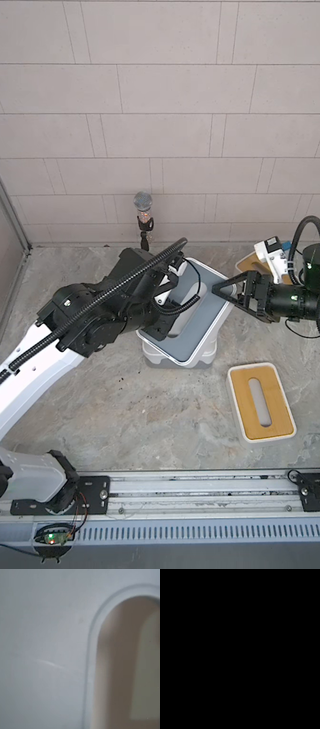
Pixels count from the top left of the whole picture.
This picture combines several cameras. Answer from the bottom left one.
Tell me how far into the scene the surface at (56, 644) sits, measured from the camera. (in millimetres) 60 mm
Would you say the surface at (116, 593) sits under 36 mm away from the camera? No
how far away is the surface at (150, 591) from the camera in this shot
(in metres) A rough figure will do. 0.07 m
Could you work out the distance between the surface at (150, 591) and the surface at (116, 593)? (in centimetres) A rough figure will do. 1 cm
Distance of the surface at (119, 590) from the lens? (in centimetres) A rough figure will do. 6 cm
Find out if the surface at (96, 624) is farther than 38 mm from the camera Yes
